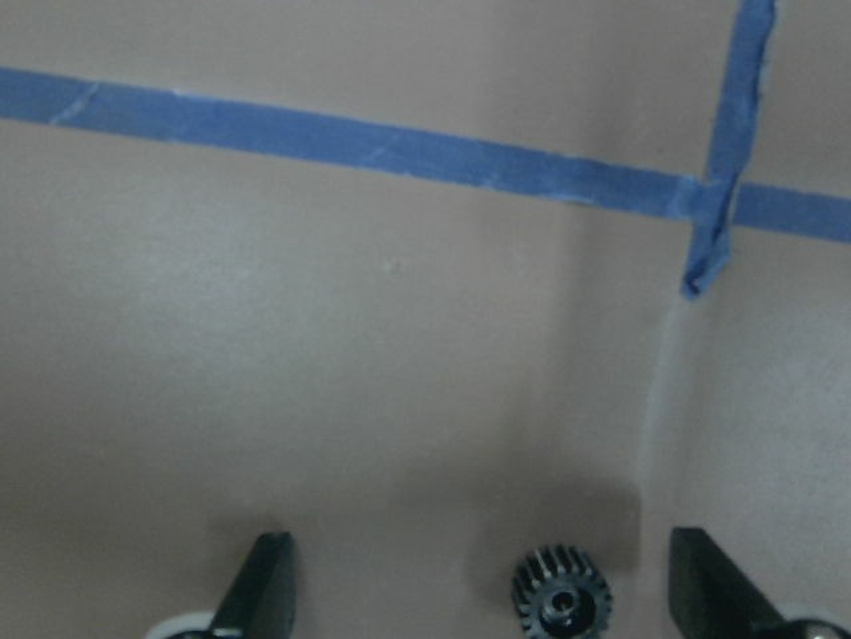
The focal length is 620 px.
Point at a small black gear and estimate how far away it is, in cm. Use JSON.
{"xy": [560, 591], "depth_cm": 14.2}
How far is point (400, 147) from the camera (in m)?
0.133
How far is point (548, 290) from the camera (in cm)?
14.0
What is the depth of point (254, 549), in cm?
13.6
